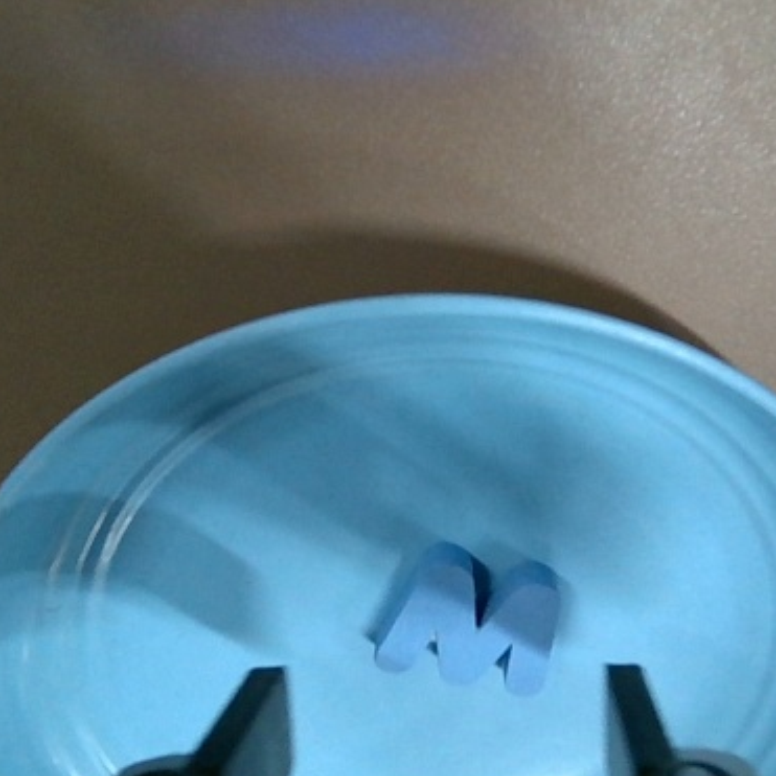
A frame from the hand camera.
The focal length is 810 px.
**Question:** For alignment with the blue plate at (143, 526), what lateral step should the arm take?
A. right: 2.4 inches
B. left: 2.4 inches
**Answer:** B. left: 2.4 inches

